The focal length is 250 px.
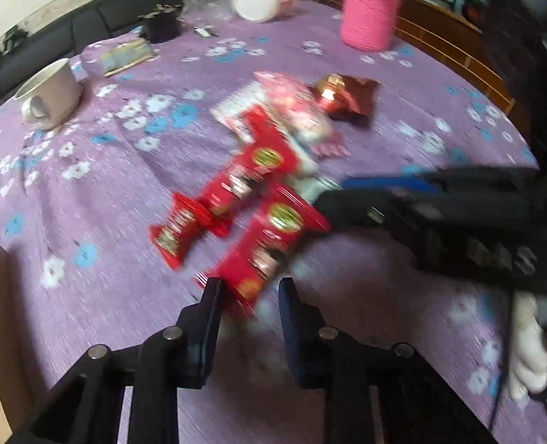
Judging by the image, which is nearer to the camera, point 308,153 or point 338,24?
point 308,153

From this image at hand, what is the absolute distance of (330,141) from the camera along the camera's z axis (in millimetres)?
173

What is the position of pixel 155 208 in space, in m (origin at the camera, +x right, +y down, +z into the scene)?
(-0.075, -0.009, 0.149)

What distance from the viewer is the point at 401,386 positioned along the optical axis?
0.179 feet

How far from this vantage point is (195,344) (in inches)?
2.83

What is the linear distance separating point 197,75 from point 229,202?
0.185m

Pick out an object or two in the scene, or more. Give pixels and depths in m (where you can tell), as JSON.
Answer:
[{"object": "small black pot", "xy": [162, 25], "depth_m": 0.288}, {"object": "purple flowered tablecloth", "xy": [88, 196], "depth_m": 0.151}, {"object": "pink knitted holder", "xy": [371, 10]}, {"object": "clear glass", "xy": [206, 0]}, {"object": "white mug", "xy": [51, 93], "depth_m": 0.168}]

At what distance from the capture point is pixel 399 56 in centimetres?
27.8

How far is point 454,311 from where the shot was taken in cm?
12.0

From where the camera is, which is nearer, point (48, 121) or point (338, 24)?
point (48, 121)

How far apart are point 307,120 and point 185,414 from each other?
0.632 feet

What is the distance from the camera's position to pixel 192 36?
31.1 cm

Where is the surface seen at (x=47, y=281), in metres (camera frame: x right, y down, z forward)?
(-0.150, 0.041, 0.117)

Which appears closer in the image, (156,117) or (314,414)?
(314,414)

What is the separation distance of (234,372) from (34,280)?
152mm

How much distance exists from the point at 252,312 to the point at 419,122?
0.224 m

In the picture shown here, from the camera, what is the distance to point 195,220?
5.24 inches

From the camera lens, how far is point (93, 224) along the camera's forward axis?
0.140 meters
